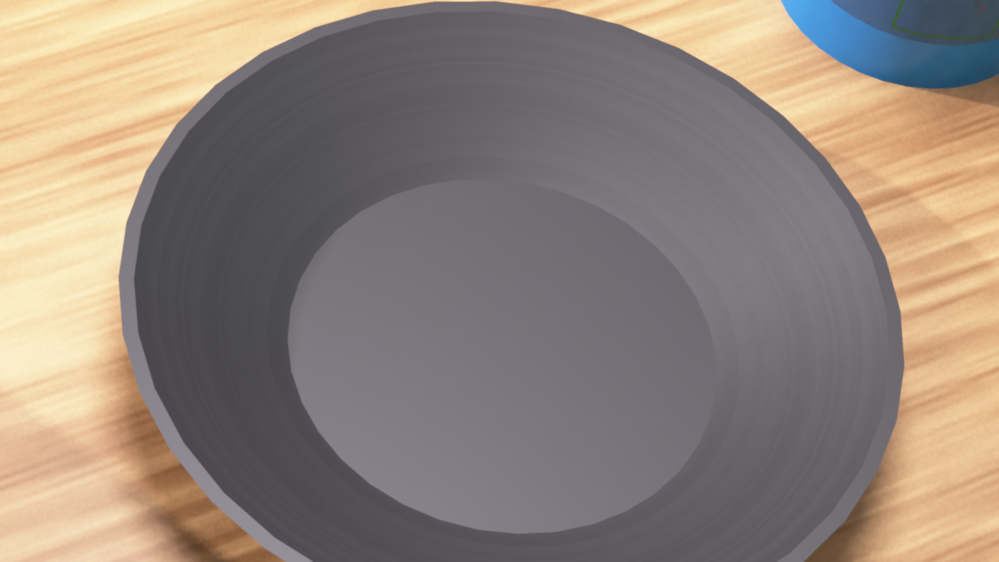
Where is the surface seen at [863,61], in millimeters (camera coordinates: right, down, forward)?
(83, -50, 625)

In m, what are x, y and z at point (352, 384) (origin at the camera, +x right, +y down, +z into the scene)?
(-0.029, 0.021, 0.551)

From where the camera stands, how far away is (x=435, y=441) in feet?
1.79

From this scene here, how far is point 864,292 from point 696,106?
58 millimetres

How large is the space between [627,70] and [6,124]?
0.13m

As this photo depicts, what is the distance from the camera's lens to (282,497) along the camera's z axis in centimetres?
51.9

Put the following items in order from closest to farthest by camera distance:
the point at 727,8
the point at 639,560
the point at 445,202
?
the point at 639,560 < the point at 445,202 < the point at 727,8

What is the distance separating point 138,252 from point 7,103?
0.07 m

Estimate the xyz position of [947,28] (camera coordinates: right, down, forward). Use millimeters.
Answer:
(99, -56, 611)

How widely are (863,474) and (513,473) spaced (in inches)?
2.70

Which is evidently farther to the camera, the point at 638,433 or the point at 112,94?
the point at 112,94

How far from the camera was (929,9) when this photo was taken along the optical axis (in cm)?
60.7

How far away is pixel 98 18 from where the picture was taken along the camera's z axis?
60.4 centimetres

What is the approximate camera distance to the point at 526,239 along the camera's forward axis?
57.9 centimetres

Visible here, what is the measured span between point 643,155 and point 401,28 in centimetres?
5.8

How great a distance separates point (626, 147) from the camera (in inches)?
23.22

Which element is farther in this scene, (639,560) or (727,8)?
(727,8)

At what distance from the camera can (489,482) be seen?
0.54 meters

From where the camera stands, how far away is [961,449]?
1.864 feet

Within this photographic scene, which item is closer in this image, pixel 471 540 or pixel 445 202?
pixel 471 540

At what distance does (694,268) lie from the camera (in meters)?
0.58

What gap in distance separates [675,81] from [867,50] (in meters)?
0.06

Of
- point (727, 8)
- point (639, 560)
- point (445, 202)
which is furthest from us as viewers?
point (727, 8)
